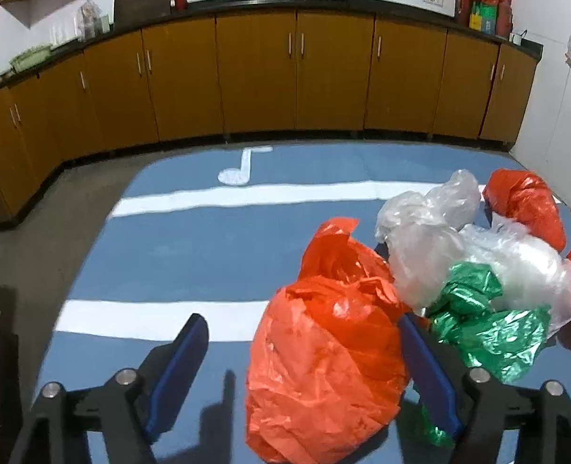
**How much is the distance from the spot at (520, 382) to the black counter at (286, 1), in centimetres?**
146.8 cm

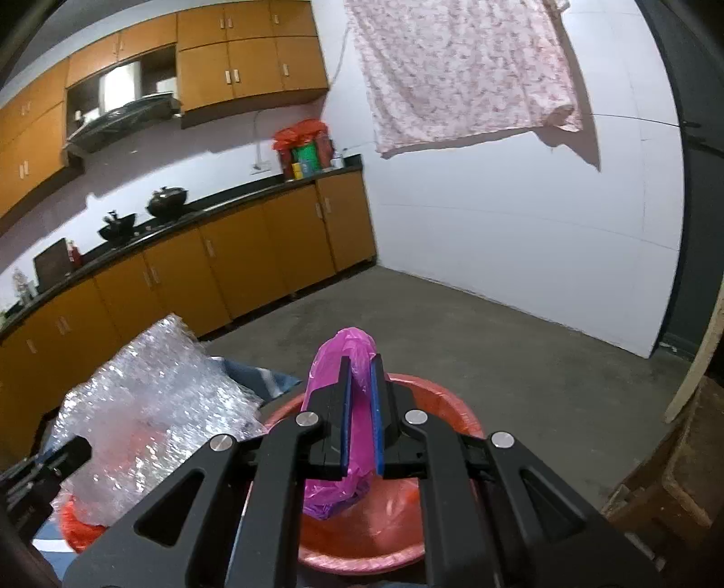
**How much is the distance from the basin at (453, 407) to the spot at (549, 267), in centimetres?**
103.9 cm

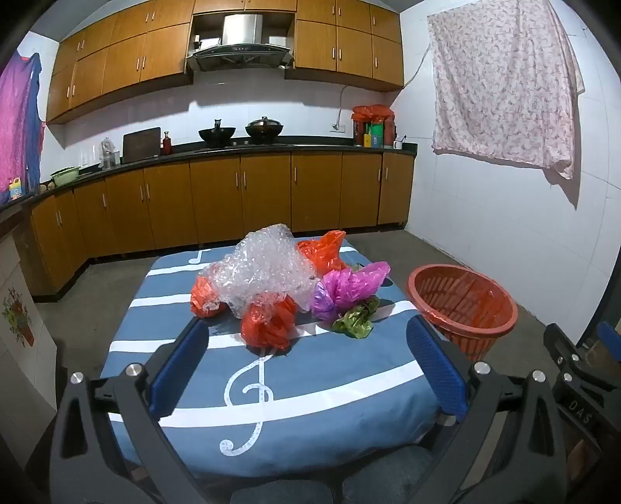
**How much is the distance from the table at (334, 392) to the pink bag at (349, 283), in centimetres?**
16.4 cm

